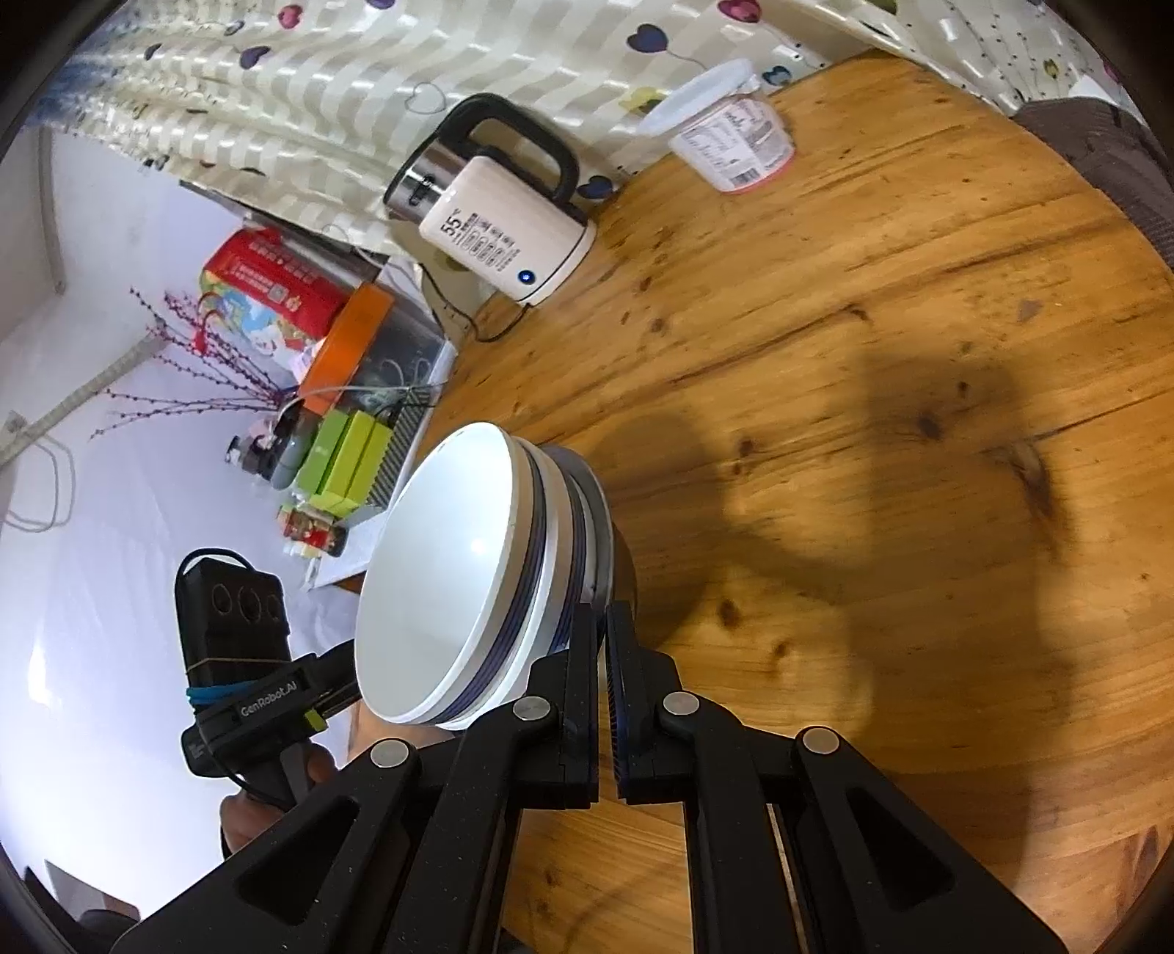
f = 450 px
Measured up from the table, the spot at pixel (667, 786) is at four inches.
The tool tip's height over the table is three inches.
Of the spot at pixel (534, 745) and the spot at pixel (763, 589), the spot at pixel (534, 745) is higher.
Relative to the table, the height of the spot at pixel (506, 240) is three inches.
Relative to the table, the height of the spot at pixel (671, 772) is four inches.
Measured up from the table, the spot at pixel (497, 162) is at six inches.
